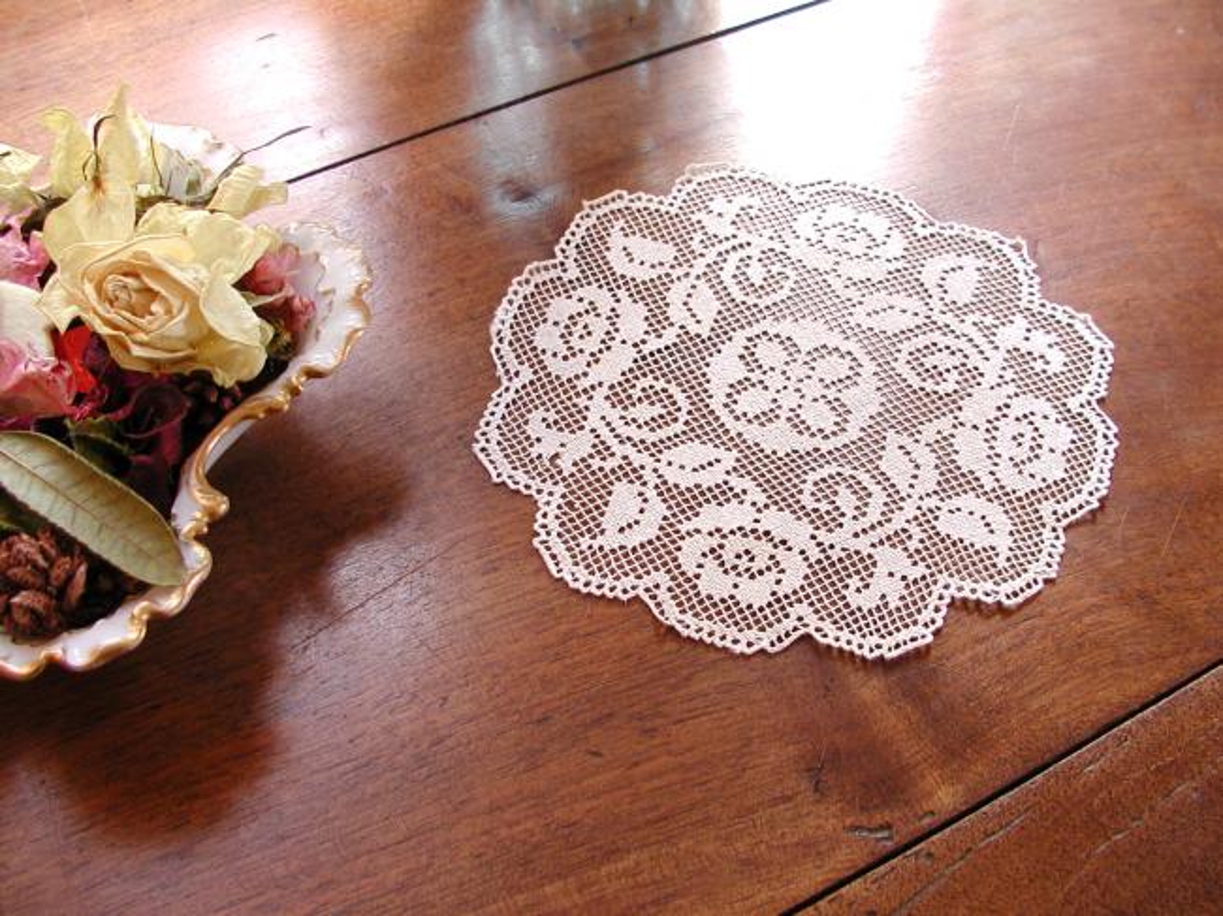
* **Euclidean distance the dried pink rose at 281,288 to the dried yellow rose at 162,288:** 2.0 inches
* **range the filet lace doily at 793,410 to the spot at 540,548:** 4.1 inches
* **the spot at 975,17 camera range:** 30.0 inches
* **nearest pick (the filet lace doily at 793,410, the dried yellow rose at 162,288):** the dried yellow rose
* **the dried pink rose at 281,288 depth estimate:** 23.1 inches
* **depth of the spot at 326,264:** 23.8 inches
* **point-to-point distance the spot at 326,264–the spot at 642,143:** 6.4 inches
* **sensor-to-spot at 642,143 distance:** 28.1 inches
